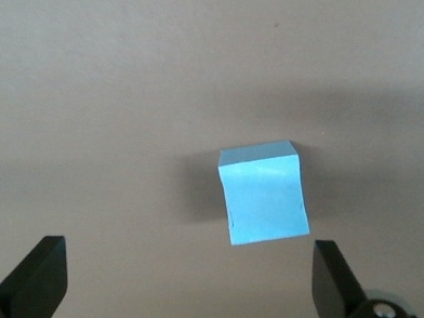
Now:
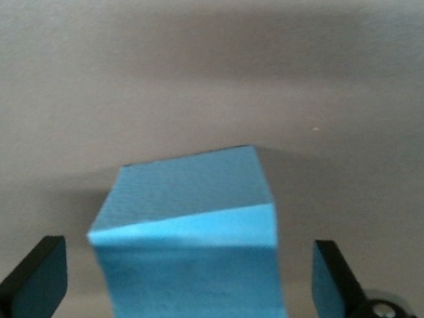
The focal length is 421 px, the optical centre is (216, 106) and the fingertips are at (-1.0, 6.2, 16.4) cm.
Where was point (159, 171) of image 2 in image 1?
[241, 150]
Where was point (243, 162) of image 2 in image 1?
[283, 146]
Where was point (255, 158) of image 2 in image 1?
[290, 144]
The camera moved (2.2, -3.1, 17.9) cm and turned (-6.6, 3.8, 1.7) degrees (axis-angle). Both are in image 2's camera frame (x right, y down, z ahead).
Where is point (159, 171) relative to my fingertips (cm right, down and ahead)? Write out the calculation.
Match in image 1: (241, 150)
Lens distortion: small
Corrected for the turn = (241, 150) rotated by (6.6, -3.8, -1.7) degrees = (214, 101)
Disparity in y = 101 - 171 = -70 px
Pixels from centre = 101 - 106 = -5 px
Depth = (focal length * move down - pixels from centre * move ahead) / disparity = (421 * (-3.1) - (-5) * 17.9) / (-70) = (-1305.1 - (-89.5)) / (-70) = -1215.6 / (-70) = 17.4 cm
Right of the camera = (x - centre x) * depth / focal length = (159 - 216) * 17.4 / 421 = -2.4 cm
Down from the camera = (y - centre y) * depth / focal length = (171 - 106) * 17.4 / 421 = 2.7 cm
From the fingertips = (right, down, depth) - fingertips = (-2.4, 2.7, 17.4) - (-1.0, 6.2, 16.4) = (-1.4, -3.5, 1.0) cm
If I closed now, would that point be between the fingertips? no
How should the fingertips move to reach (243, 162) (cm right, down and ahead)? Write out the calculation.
Match in image 1: (283, 146)
Lens distortion: small
Corrected for the turn = (283, 146) rotated by (6.6, -3.8, -1.7) degrees = (255, 96)
Disparity in y = 96 - 162 = -66 px
Pixels from centre = 96 - 106 = -10 px
Depth = (focal length * move down - pixels from centre * move ahead) / disparity = (421 * (-3.1) - (-10) * 17.9) / (-66) = (-1305.1 - (-179)) / (-66) = -1126.1 / (-66) = 17.1 cm
Right of the camera = (x - centre x) * depth / focal length = (243 - 216) * 17.1 / 421 = 1.1 cm
Down from the camera = (y - centre y) * depth / focal length = (162 - 106) * 17.1 / 421 = 2.3 cm
From the fingertips = (right, down, depth) - fingertips = (1.1, 2.3, 17.1) - (-1.0, 6.2, 16.4) = (2.1, -3.9, 0.7) cm
If I closed now, would that point be between the fingertips? no
